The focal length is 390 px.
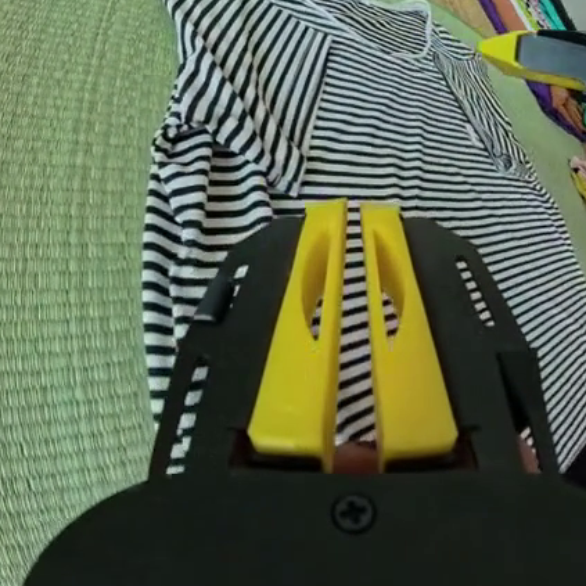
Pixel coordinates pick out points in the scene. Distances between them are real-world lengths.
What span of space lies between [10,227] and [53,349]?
3.05 inches

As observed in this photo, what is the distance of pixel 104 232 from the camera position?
0.777ft

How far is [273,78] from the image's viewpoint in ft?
1.146

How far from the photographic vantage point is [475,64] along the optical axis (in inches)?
24.83

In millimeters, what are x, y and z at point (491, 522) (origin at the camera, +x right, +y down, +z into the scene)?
(27, 36, 49)

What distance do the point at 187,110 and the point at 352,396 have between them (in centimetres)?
24.4

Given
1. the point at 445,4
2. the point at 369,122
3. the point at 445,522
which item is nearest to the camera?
the point at 445,522

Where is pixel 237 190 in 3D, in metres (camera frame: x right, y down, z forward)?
(-0.043, -0.075, 0.285)

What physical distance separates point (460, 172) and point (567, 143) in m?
0.744

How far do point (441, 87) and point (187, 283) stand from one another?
1.703 ft

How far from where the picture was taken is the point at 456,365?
0.245 feet

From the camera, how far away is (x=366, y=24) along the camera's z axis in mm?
477

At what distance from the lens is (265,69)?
34.7 centimetres

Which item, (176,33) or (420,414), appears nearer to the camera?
(420,414)

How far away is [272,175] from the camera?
11.93 inches

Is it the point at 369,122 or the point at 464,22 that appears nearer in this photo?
the point at 369,122

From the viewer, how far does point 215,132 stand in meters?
0.274

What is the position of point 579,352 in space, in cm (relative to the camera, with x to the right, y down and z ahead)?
(43.3, 11.1, 49.6)

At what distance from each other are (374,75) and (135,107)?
0.320 metres

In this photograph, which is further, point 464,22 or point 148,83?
point 464,22

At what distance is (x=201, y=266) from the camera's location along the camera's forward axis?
0.256 metres

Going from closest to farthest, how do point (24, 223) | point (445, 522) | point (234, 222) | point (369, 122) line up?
point (445, 522)
point (24, 223)
point (234, 222)
point (369, 122)

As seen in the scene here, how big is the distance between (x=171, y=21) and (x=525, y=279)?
1.765 feet
